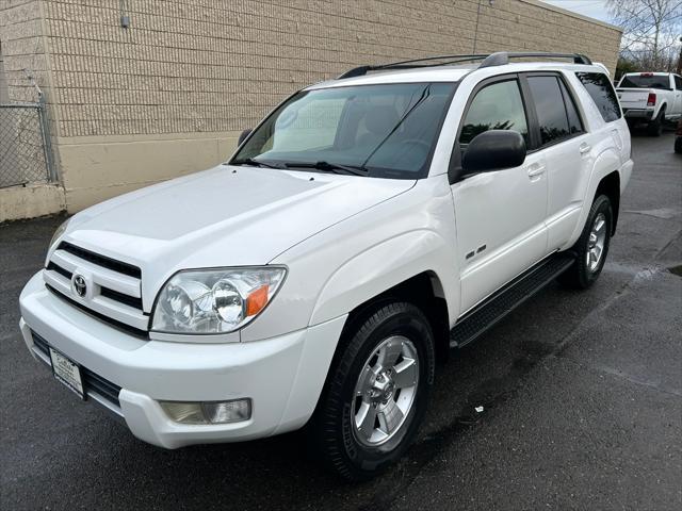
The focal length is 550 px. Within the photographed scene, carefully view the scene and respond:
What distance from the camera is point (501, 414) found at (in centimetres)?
308

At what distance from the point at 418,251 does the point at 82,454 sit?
77.6 inches

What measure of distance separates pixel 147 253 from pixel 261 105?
7.48 m

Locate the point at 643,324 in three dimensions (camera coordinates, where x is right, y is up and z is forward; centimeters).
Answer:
(236, -54, 426)

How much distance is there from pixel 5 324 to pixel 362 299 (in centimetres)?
334

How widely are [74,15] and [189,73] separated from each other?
5.53 feet

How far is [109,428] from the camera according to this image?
2971mm

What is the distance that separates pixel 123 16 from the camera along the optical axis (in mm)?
7141

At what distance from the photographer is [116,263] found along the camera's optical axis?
2246 millimetres

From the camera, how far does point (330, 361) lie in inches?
85.7

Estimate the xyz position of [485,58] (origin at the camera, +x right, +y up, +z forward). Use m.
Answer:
(1.02, 1.39, 3.85)

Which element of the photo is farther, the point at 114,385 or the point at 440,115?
the point at 440,115

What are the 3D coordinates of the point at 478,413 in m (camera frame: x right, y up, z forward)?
(0.78, -0.90, 3.09)

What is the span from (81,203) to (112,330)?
5.72 meters

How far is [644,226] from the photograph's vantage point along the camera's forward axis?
7406 mm

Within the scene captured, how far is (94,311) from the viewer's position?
230 centimetres

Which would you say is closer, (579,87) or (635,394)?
(635,394)

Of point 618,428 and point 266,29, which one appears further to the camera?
point 266,29

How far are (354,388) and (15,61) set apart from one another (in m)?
7.30

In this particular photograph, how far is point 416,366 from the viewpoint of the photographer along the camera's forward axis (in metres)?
2.71

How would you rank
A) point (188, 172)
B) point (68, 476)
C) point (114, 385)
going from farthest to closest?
point (188, 172) > point (68, 476) > point (114, 385)

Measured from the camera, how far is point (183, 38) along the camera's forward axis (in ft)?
25.7

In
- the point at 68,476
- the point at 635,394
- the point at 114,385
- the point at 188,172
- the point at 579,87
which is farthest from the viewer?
the point at 188,172
